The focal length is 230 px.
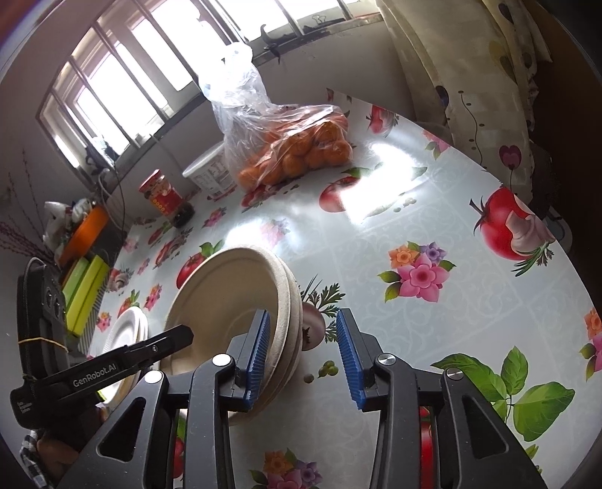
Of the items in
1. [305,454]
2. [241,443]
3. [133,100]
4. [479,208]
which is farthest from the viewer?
[133,100]

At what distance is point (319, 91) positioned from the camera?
0.462 meters

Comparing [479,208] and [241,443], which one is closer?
[241,443]

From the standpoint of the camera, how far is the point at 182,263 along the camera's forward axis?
0.351m

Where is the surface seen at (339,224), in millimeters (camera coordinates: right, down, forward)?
(39, -32, 231)

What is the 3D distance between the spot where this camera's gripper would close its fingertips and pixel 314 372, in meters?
0.050

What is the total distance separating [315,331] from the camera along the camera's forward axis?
169 millimetres

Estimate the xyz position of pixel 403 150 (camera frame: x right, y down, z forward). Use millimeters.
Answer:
(129, -131, 247)

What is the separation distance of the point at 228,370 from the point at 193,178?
0.436 metres

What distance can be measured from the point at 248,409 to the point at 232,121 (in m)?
0.377

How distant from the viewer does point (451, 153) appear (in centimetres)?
18.4

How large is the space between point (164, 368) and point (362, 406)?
6.10 inches

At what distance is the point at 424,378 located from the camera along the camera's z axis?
7.0cm

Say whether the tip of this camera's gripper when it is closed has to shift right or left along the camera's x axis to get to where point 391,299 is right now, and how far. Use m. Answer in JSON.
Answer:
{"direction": "right", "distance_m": 0.064}

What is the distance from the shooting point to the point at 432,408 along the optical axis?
0.207ft

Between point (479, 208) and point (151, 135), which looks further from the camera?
point (151, 135)

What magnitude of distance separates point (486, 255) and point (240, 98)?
0.934 ft

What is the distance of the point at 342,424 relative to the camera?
0.115 m

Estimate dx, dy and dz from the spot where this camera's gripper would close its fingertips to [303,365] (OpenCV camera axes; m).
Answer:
(0.001, 0.044, 0.026)

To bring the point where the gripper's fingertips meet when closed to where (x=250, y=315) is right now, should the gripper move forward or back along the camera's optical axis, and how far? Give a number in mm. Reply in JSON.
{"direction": "forward", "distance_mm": 57}

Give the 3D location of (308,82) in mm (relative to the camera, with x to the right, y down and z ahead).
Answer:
(20, -420, 446)

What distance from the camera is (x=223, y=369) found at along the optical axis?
0.072 metres

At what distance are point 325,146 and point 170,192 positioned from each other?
0.344m

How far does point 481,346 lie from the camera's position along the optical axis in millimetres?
102

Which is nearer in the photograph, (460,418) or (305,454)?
(460,418)

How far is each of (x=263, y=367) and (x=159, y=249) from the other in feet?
1.586

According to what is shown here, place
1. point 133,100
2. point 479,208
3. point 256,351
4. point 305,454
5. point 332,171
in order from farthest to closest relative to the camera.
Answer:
1. point 133,100
2. point 332,171
3. point 479,208
4. point 305,454
5. point 256,351
